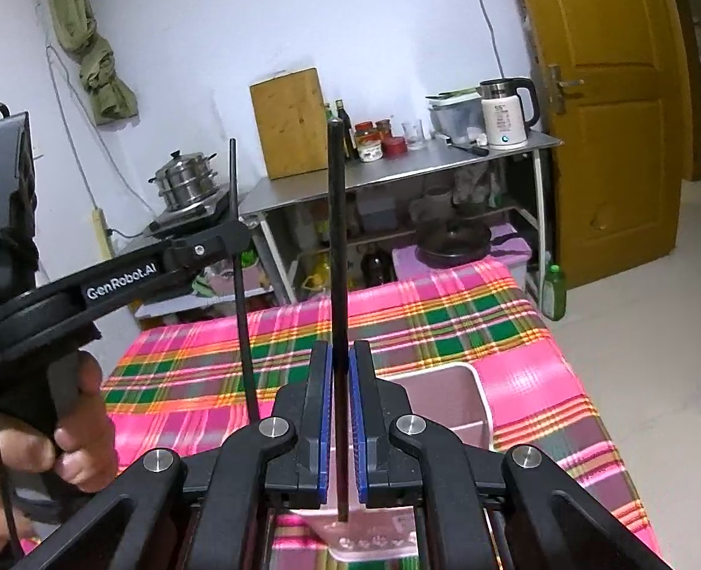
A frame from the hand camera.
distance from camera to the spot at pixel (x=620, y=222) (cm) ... 136
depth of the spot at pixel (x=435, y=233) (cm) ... 147
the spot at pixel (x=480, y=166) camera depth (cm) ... 144
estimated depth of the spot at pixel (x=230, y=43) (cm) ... 134
